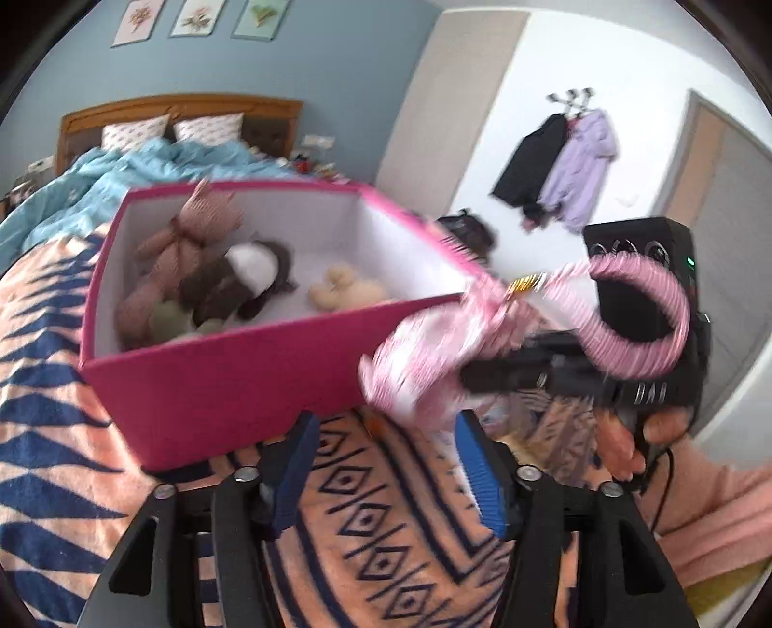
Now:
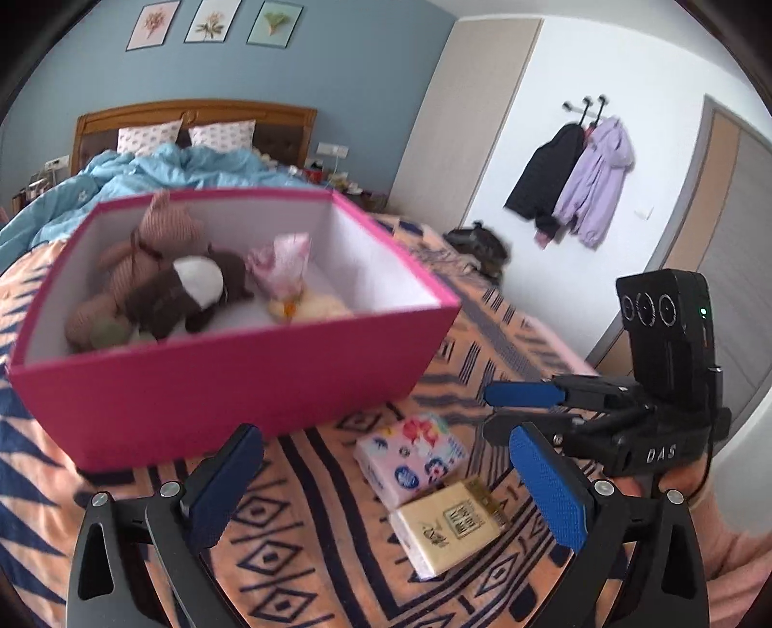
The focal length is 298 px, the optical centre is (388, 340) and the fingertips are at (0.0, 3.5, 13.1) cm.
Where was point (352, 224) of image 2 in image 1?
[381, 214]
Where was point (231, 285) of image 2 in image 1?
[279, 272]
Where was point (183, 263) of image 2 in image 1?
[236, 250]
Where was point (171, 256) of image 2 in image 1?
[215, 245]
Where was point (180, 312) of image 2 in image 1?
[236, 300]
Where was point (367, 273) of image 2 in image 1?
[401, 260]
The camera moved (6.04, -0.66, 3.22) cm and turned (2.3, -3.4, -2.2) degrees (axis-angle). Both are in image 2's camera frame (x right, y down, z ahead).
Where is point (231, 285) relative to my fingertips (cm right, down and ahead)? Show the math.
In image 1: (279, 272)
Lens distortion: too large to triangulate
Depth ≈ 25.1 cm
Right of the camera ≈ -14.9 cm
Down from the camera ≈ -5.3 cm
From the fingertips = (right, down, depth) - fingertips = (-14.9, -5.3, 25.1) - (0.0, 3.5, 13.1) = (-14.9, -8.8, 12.0) cm
If I closed now, would that point be between the fingertips? no
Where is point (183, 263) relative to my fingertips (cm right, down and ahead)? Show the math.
In image 1: (236, 250)
Lens distortion: too large to triangulate
Depth ≈ 19.2 cm
Right of the camera ≈ -16.6 cm
Down from the camera ≈ -6.2 cm
From the fingertips = (right, down, depth) - fingertips = (-16.6, -6.2, 19.2) - (0.0, 3.5, 13.1) = (-16.6, -9.7, 6.1) cm
If I closed now, would that point be between the fingertips? no
